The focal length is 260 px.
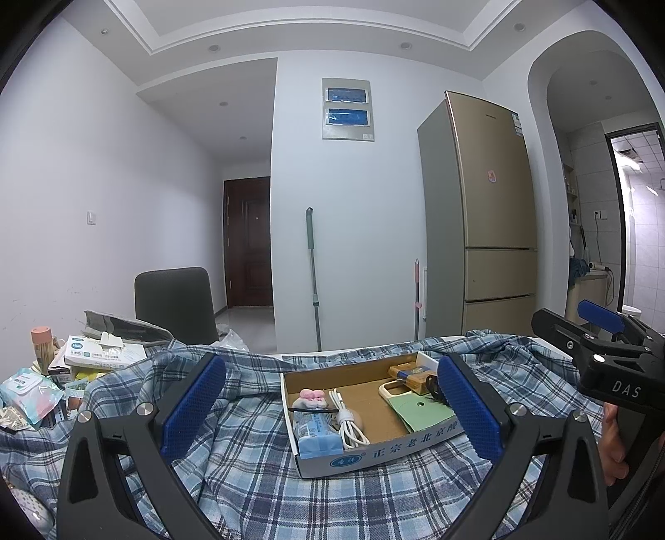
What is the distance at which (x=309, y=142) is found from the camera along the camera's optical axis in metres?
1.41

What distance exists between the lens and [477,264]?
1052 mm

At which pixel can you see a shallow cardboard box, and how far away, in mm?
[376,455], 211 mm

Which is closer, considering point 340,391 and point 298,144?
point 340,391

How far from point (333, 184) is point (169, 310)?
112.3 centimetres

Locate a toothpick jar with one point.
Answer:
(44, 343)

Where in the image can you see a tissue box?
(104, 353)

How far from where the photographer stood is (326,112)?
54.49 inches

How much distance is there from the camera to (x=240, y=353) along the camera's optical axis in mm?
388

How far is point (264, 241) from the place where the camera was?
4007 mm

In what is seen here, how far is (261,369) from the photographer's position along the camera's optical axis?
1.270 feet

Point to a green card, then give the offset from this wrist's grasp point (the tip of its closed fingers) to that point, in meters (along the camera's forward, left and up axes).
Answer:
(422, 411), offset (0.146, -0.113, -0.130)

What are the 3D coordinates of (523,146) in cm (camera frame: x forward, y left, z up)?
(98.5, -108.2, 76.0)

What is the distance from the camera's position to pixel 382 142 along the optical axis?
1435mm

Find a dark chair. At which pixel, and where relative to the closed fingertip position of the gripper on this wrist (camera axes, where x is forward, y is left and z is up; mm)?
(175, 305), offset (781, 650, -70)

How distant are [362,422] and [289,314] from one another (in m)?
1.25

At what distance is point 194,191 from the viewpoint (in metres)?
2.80

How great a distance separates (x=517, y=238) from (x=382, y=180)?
2.834 ft

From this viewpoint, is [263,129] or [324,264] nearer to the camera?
[324,264]

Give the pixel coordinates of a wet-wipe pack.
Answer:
(27, 393)

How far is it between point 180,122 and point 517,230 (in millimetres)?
3184

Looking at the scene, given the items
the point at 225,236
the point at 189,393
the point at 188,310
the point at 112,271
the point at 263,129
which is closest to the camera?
the point at 189,393

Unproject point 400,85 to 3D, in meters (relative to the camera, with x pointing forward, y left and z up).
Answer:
(1.387, -0.485, 1.398)
